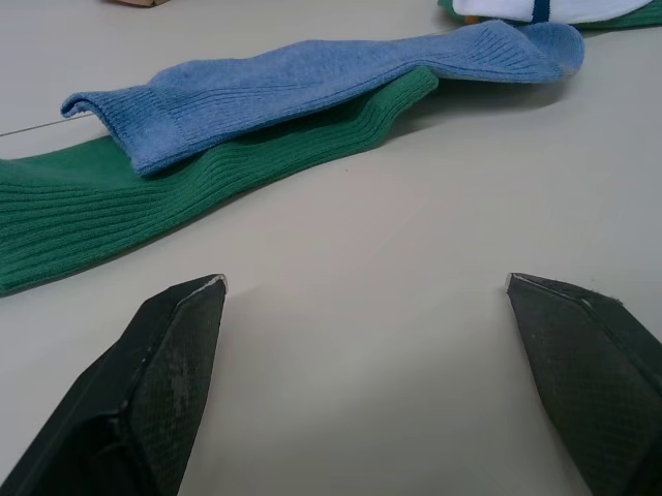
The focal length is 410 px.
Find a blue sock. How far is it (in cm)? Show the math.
Location: (309, 76)
Endpoints: (110, 131), (570, 25)
Size in pixels = √((570 - 110)² + (131 - 25)²) = 472 px
Actual size ≈ 19.9 cm
Distance from the camera = focal length × actual size / size in pixels = 410 × 19.9 / 472 = 17.3 cm
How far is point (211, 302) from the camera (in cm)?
9.0
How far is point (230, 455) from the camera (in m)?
0.084
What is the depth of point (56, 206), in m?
0.132
